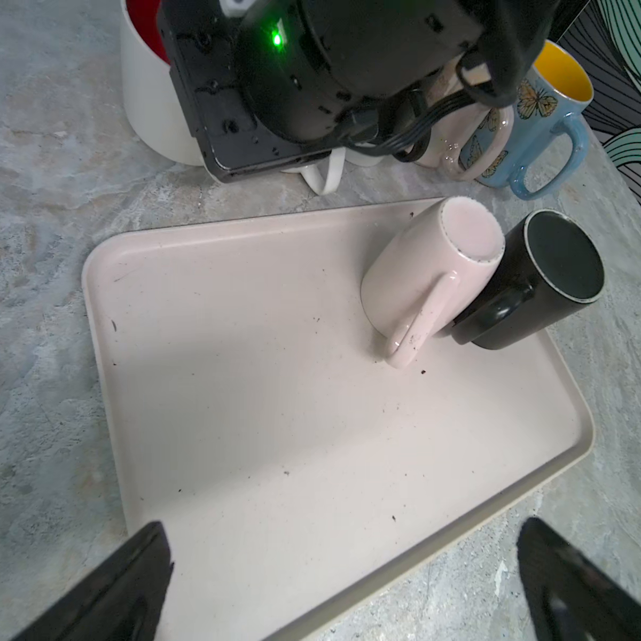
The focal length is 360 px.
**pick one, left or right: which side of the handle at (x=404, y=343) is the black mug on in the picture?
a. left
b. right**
b

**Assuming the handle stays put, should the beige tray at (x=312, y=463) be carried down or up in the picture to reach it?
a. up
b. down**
a

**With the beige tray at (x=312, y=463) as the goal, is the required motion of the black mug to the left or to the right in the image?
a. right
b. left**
b

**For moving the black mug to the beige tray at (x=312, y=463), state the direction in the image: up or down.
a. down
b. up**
a

